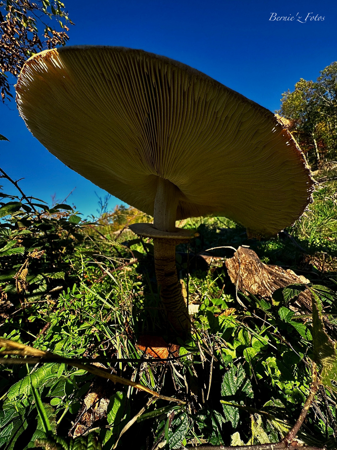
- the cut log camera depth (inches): 9.1
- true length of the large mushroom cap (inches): 7.4
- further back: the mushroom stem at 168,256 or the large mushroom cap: mushroom stem
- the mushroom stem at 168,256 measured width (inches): 0.7
